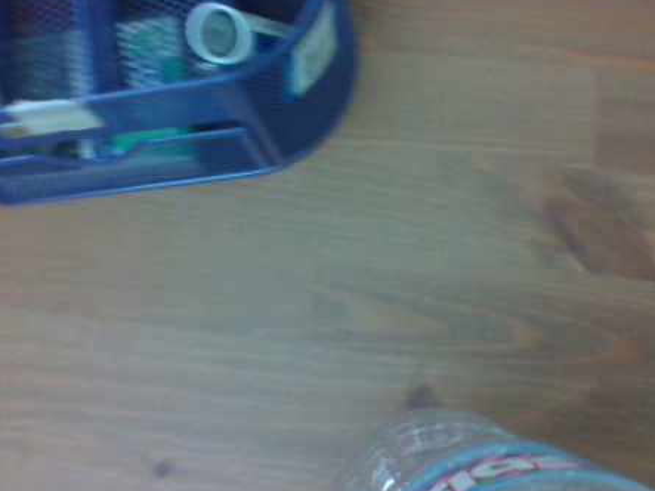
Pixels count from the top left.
From where this photo was taken, how far away is the organizer at column 93, row 45? In inches, please. Answer in a sentence.

The camera is 11.9 in from the organizer at column 93, row 45.

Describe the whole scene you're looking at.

You are looking at a wooden surface with visible grain and dark knots. A blue mesh desk organizer holding a few small items sits at the top left, and part of a clear plastic container with a red, white and blue label shows at the bottom right. The image is somewhat blurry, and the middle of the surface is empty.

Quick sanity check: pixel column 98, row 286 more than 6 in out from the camera?

yes

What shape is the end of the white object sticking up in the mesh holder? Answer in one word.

Round

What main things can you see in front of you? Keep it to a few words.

A blue mesh organizer, a clear plastic container, and a wooden surface.

